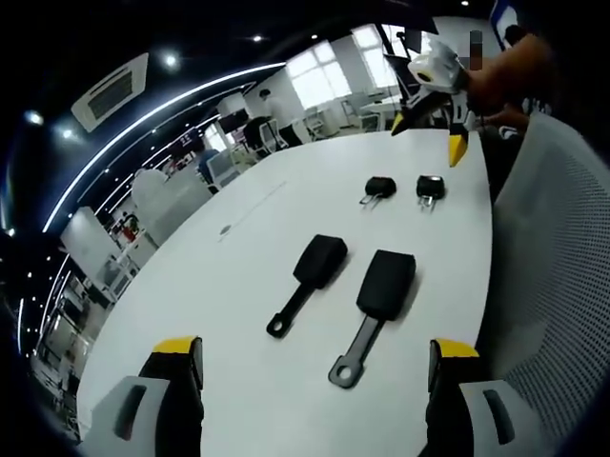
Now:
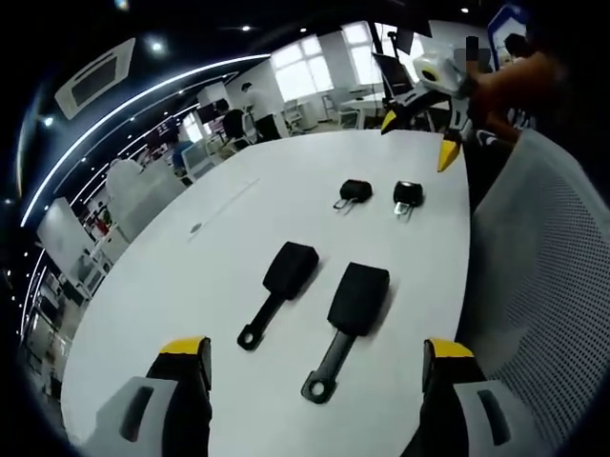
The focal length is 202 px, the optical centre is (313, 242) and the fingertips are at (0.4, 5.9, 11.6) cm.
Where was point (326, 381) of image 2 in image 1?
[354, 365]
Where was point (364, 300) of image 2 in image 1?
[392, 283]
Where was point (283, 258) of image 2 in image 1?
[313, 250]
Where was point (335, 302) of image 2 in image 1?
[363, 286]
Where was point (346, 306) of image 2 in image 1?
[374, 290]
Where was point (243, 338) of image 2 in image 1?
[272, 326]
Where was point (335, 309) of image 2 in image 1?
[363, 294]
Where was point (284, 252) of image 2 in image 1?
[314, 244]
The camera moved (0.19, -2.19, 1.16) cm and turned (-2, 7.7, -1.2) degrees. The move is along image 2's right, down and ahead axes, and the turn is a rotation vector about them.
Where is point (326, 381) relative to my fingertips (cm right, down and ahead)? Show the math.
In image 1: (354, 365)
Lens distortion: too large to triangulate
Depth by eye: about 16.9 cm
Right of the camera: about 1.3 cm
Down from the camera: about 14.0 cm
From the fingertips = (right, down, depth) - fingertips = (1.3, 14.0, 16.9) - (0.4, 5.9, 11.6) = (0.9, 8.1, 5.3) cm
Would the fingertips close on that exact spot? no
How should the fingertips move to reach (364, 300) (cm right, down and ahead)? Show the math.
In image 1: (392, 283)
Lens distortion: small
Without the rotation = (392, 283) rotated by (2, -7.7, 1.2) degrees = (361, 275)
Shift in y = 275 - 300 = -25 px
Pixels from centre = 275 - 242 = 33 px
Depth = (focal length * move down - pixels from centre * move ahead) / shift = (202 * (-2.19) - 33 * 1.16) / (-25) = (-442.38 - 38.28) / (-25) = -480.66 / (-25) = 19.2 cm
Right of the camera: about 5.1 cm
Down from the camera: about 5.8 cm
From the fingertips = (right, down, depth) - fingertips = (5.1, 5.8, 19.2) - (0.4, 5.9, 11.6) = (4.7, -0.1, 7.6) cm
Would the fingertips close on that exact spot? no
